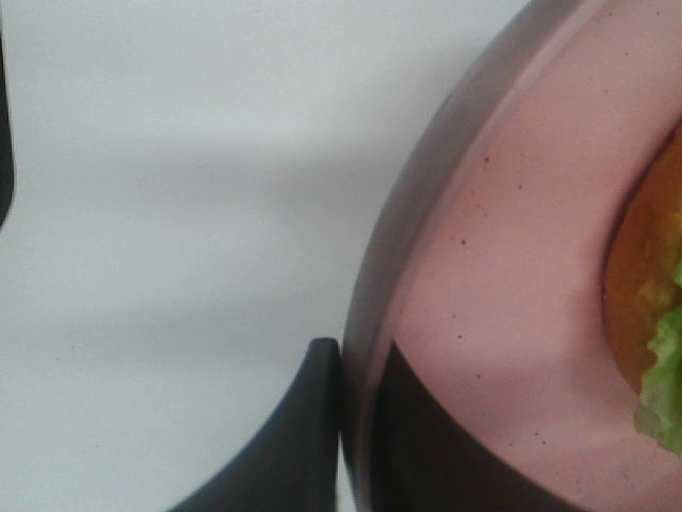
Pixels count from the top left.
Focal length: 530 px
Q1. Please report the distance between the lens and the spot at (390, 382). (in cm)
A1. From where the picture was taken, the spot at (390, 382) is about 9.5cm away.

